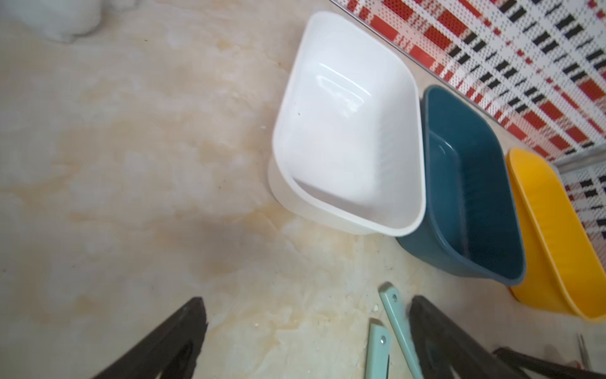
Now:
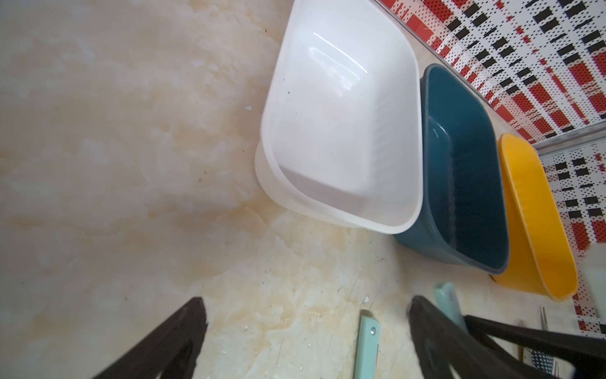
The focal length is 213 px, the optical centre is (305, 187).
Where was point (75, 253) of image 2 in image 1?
[115, 244]
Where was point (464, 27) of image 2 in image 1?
[465, 53]
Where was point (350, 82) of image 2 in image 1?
[355, 105]
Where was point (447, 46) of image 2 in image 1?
[450, 71]
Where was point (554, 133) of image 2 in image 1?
[573, 149]
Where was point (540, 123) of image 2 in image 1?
[556, 140]
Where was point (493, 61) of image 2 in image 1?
[498, 82]
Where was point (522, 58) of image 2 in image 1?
[527, 78]
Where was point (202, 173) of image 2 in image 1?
[222, 181]
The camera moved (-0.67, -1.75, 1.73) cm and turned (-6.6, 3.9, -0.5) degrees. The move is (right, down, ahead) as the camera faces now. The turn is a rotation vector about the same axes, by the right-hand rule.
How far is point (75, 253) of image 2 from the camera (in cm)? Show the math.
Same point in image 1: (115, 244)
Lens distortion: small
Corrected for the turn = (115, 244) rotated by (6.6, -3.9, 0.5) degrees = (92, 219)
Disparity in y = 219 - 253 = -34 px
Pixels from centre = 219 - 187 = 32 px
Depth = (focal length * move down - pixels from centre * move ahead) / disparity = (213 * (-1.75) - 32 * 1.73) / (-34) = (-372.75 - 55.36) / (-34) = -428.11 / (-34) = 12.6 cm
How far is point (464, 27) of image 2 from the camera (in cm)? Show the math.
Same point in image 1: (465, 53)
Lens distortion: small, but non-square pixels can throw off triangulation
Estimated depth ~ 46.2 cm
